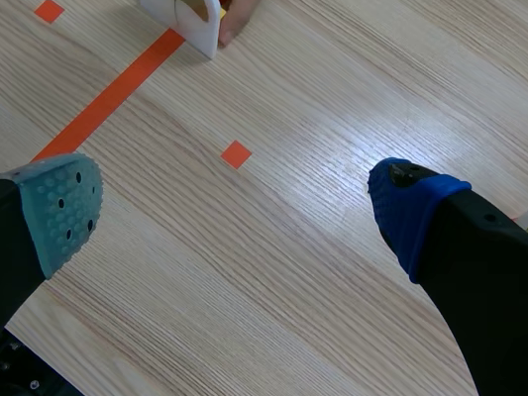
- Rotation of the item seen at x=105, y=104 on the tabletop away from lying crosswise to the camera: 53°
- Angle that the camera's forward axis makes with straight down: 13°
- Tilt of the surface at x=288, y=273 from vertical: 90°
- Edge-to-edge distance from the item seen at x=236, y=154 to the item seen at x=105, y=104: 10 cm
